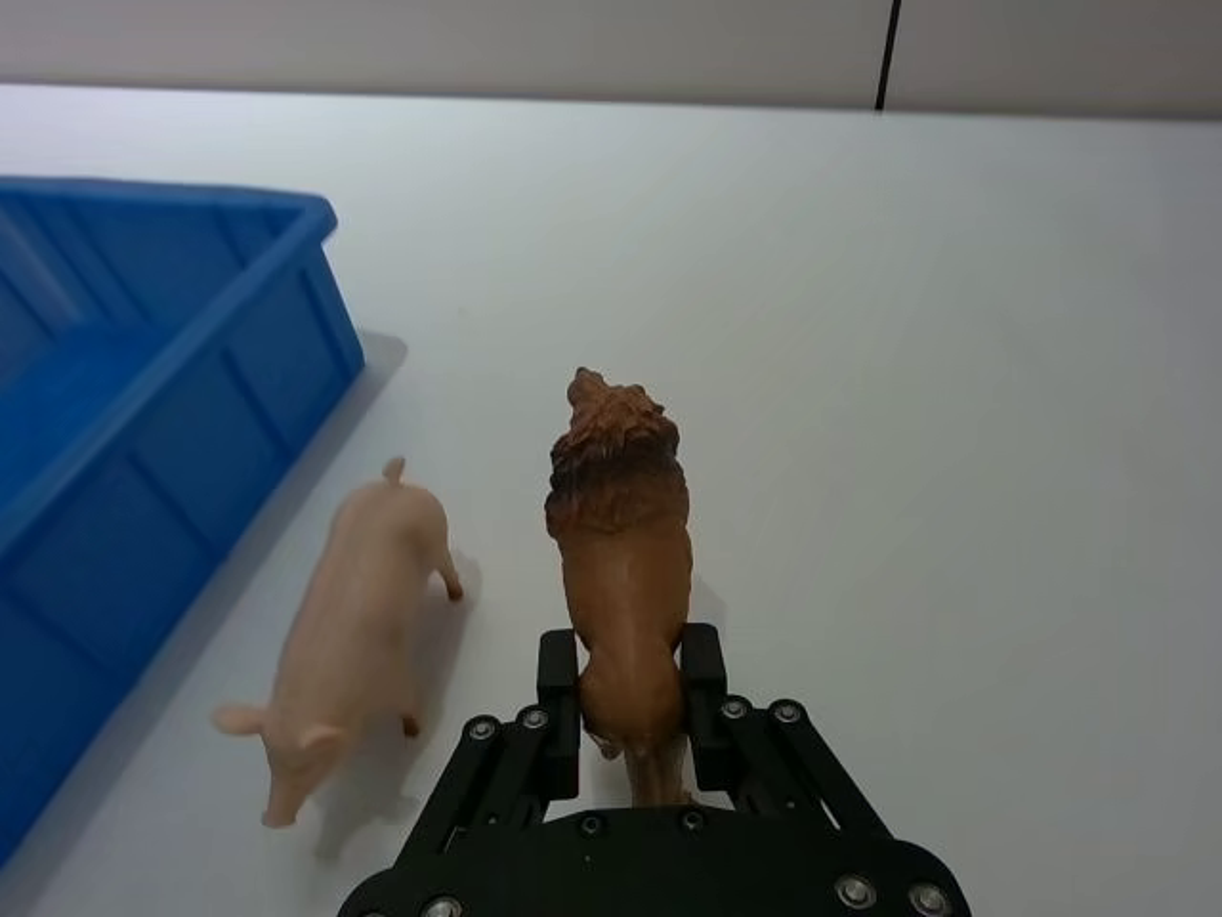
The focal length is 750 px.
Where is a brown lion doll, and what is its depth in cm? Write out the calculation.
Position in the image: (623, 526)
Endpoints: (563, 591), (692, 582)
Size in the image = sqrt((692 - 563)^2 + (591 - 582)^2) = 129 px
Physical size ≈ 2.9 cm
Distance = focal length * physical size / size in the image = 750 * 2.9 / 129 = 16.9 cm
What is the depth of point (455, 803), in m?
0.13
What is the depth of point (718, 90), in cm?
46.5
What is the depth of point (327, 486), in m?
0.28
